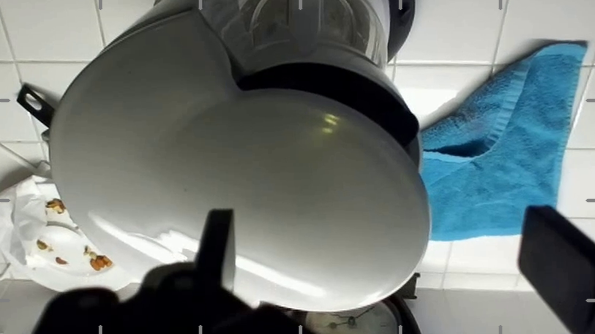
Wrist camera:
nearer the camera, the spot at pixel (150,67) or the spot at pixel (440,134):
the spot at pixel (150,67)
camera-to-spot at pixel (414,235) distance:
12.3 inches
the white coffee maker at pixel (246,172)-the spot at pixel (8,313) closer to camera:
the white coffee maker at pixel (246,172)
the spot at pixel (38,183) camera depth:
27.1 inches
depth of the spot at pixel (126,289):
31.4 inches
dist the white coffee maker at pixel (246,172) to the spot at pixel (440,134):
16.1 inches
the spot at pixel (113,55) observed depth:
11.4 inches
